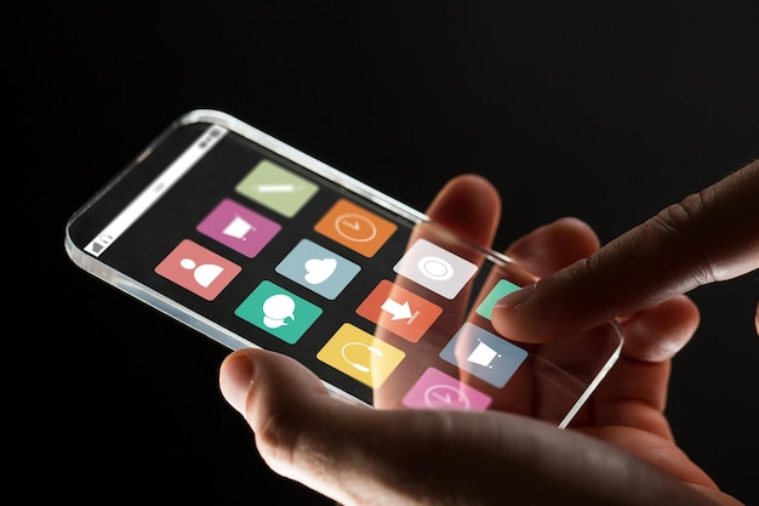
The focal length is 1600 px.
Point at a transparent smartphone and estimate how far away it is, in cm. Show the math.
Pixel: (323, 276)
Endpoints: (104, 188), (594, 387)
Apparent span = √((594 - 104)² + (387 - 188)²) = 529 px
Actual span ≈ 12.0 cm
Depth = focal length × actual span / apparent span = 1600 × 12.0 / 529 = 36.3 cm
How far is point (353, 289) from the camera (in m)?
0.362
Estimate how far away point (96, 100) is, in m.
0.436
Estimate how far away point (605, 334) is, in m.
0.357
